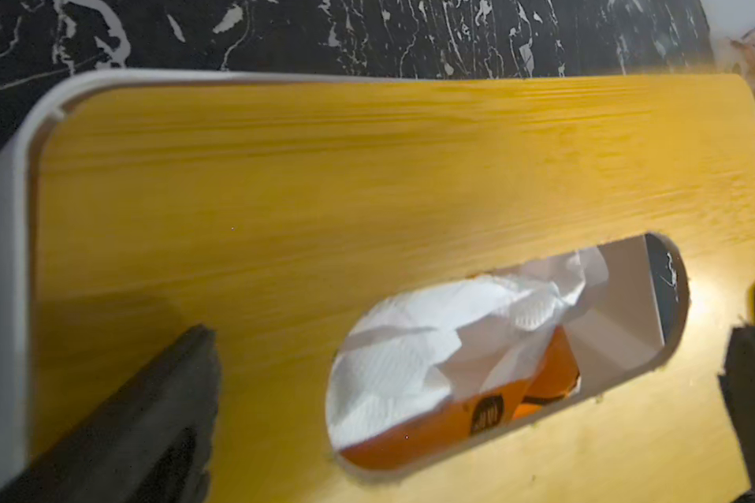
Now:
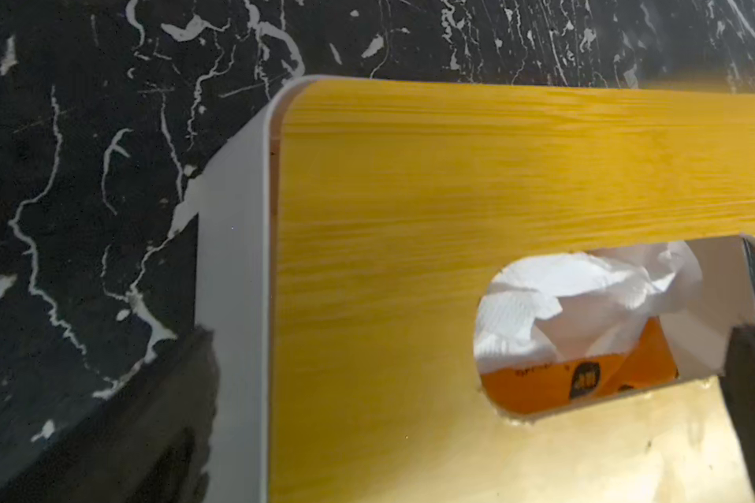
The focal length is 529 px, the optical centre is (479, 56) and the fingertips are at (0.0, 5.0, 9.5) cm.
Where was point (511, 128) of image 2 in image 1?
[385, 137]
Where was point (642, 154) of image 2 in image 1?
[544, 154]
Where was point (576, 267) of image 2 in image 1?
[479, 292]
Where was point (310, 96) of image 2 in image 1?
[90, 115]
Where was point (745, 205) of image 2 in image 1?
[655, 200]
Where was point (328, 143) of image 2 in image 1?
[117, 180]
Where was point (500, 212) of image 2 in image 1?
[367, 243]
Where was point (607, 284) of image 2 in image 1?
[511, 302]
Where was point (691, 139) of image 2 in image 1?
[601, 131]
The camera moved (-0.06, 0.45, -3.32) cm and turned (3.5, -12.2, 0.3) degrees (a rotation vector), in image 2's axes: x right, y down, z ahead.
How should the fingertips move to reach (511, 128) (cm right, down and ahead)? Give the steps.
Same point in image 1: (385, 137)
Lens distortion: small
Corrected for the turn = (385, 137) rotated by (-3.5, 12.2, -0.3) degrees = (499, 169)
Shift in y = 169 − 128 = 41 px
Pixels from centre = 169 − 56 = 113 px
Depth = (focal length × move down − pixels from centre × move ahead) / shift = (529 × 0.45 − 113 × (-3.32)) / 41 = (238.05 − (-375.16)) / 41 = 613.21 / 41 = 15.0 cm
Right of the camera = (x − centre x) × depth / focal length = (511 − 479) × 15.0 / 529 = 0.9 cm
Down from the camera = (y − centre y) × depth / focal length = (128 − 56) × 15.0 / 529 = 2.0 cm
Offset = (right, down, depth) − fingertips = (0.9, 2.0, 15.0) − (0.0, 5.0, 9.5) = (0.9, -3.0, 5.5) cm
Would closing now pinch that exact spot? no
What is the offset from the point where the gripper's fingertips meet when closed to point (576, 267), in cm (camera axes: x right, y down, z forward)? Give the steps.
Same point in image 1: (479, 292)
Lens distortion: small
Corrected for the turn = (479, 292) rotated by (-3.5, 12.2, -0.3) degrees = (597, 338)
Shift in y = 338 − 267 = 71 px
Pixels from centre = 338 − 56 = 282 px
Depth = (focal length × move down − pixels from centre × move ahead) / shift = (529 × 0.45 − 282 × (-3.32)) / 71 = (238.05 − (-936.24)) / 71 = 1174.29 / 71 = 16.5 cm
Right of the camera ≈ 3.0 cm
Down from the camera ≈ 6.2 cm
Offset = (right, down, depth) − fingertips = (3.0, 6.2, 16.5) − (0.0, 5.0, 9.5) = (3.0, 1.2, 7.0) cm
Would closing now pinch that exact spot? no
